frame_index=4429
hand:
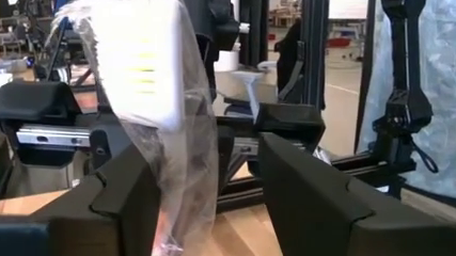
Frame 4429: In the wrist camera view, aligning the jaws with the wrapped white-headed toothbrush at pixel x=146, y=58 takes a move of 17 mm left and 38 mm up.
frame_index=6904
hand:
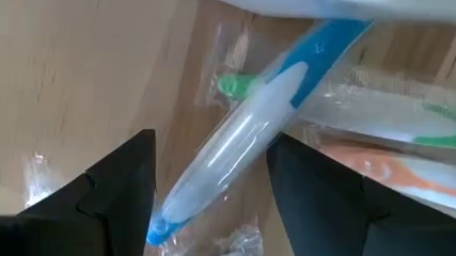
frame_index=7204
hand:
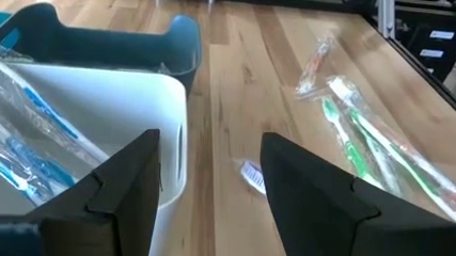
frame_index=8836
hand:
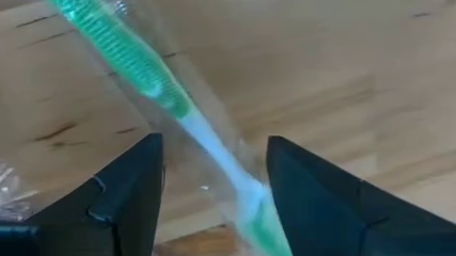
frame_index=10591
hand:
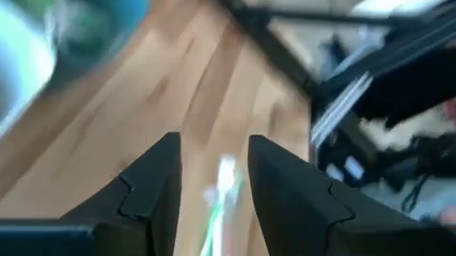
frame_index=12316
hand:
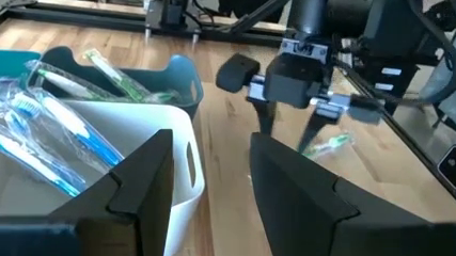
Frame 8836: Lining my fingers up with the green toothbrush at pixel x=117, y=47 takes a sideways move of 27 mm left.
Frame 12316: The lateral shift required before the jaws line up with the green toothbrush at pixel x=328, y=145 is 197 mm right.
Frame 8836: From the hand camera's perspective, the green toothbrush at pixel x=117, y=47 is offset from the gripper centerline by 35 mm up.
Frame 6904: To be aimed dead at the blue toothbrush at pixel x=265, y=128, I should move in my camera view up.
